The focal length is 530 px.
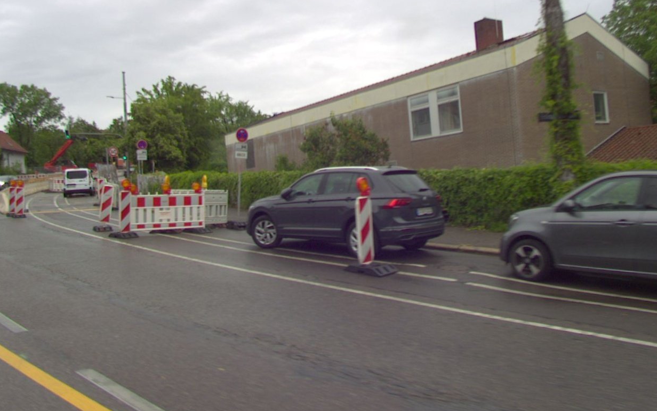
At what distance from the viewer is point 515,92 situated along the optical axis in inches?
815

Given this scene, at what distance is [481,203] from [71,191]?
98.3 feet

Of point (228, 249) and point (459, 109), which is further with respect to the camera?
point (459, 109)

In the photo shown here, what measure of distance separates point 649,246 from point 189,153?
2456 inches

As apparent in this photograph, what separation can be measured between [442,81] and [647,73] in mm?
11685

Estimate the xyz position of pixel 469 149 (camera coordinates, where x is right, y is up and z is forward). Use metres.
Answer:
(6.07, 2.34, 22.87)

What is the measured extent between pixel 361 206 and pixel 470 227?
5035 millimetres

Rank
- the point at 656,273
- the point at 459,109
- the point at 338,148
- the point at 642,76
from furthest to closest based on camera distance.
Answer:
the point at 642,76 > the point at 459,109 > the point at 338,148 > the point at 656,273

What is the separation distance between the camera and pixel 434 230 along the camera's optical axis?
965cm

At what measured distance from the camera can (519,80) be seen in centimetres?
2077

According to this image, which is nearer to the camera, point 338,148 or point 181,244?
point 181,244

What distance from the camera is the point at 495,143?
21.7 meters

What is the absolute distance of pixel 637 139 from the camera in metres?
23.2

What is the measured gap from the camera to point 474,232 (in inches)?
471

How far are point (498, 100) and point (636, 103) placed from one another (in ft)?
31.9

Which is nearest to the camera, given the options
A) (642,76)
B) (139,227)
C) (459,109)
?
(139,227)

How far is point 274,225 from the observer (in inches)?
436

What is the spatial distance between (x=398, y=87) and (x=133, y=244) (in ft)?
56.6

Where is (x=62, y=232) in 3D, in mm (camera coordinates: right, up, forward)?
(-7519, -745, 15019)

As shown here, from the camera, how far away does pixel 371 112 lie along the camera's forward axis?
27750 mm

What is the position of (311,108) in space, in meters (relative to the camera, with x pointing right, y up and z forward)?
(-1.18, 6.69, 37.15)

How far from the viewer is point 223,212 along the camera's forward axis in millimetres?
16076

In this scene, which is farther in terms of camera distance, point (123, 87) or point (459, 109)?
point (123, 87)
